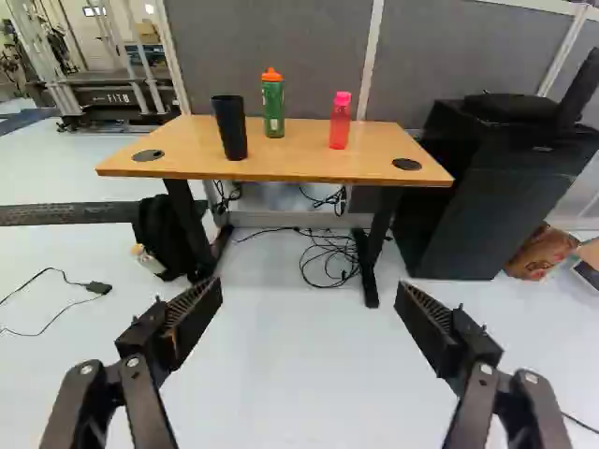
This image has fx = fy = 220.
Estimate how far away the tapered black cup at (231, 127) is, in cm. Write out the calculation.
Physical size ~ 7.3 cm
Opposite edges: (219, 129), (244, 126)
Apparent size = sqrt((244 - 219)**2 + (129 - 126)**2) = 25 px
Depth = focal length * physical size / apparent size = 220 * 7.3 / 25 = 64.2 cm
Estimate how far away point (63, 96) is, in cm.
251.2
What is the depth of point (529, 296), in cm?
117.2
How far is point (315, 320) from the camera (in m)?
1.04
